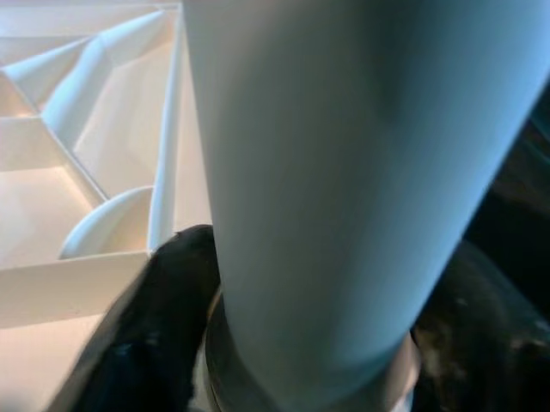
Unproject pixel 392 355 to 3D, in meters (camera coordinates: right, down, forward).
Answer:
(0.022, 0.029, 0.064)

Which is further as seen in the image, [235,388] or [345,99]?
[235,388]

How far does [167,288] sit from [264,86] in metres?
0.042

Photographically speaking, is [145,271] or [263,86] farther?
[145,271]

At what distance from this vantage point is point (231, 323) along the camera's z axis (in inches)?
2.60

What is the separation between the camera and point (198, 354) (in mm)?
68

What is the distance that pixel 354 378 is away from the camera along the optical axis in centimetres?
6.2

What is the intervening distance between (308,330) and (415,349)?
0.026m

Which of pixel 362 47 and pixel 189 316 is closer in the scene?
pixel 362 47

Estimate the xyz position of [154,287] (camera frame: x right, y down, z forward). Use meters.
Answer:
(-0.023, 0.016, 0.066)

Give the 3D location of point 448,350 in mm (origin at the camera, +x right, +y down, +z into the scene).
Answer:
(31, 26, 60)

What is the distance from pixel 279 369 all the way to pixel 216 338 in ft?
0.046

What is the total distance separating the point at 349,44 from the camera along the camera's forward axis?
0.132ft

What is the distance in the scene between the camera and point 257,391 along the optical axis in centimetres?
6.8

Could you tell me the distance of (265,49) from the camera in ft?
0.143

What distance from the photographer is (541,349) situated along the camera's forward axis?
0.174 feet

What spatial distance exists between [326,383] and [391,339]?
0.014 metres

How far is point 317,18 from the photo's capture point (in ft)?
0.130

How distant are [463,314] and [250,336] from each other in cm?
3.8

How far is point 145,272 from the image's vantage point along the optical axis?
0.228 feet
